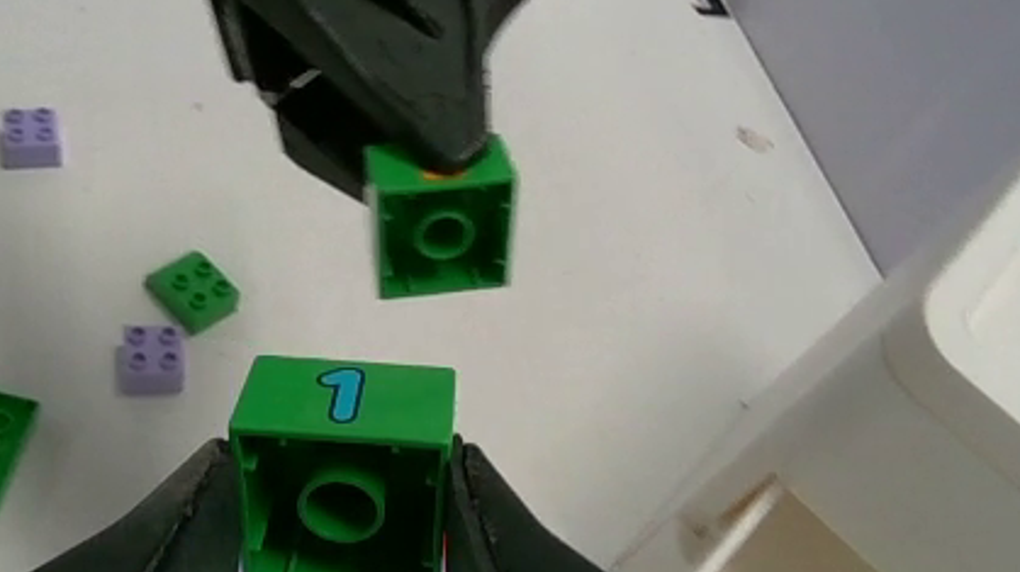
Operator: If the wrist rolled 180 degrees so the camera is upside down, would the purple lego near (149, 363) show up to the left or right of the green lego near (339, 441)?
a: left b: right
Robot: b
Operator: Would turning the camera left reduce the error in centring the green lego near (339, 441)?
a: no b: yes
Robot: b
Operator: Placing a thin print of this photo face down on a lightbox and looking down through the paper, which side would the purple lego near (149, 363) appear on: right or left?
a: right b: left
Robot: a
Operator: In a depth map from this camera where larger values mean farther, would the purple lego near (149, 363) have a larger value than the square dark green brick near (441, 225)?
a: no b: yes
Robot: b
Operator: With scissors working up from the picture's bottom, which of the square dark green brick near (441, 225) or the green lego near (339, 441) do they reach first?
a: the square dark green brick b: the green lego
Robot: b
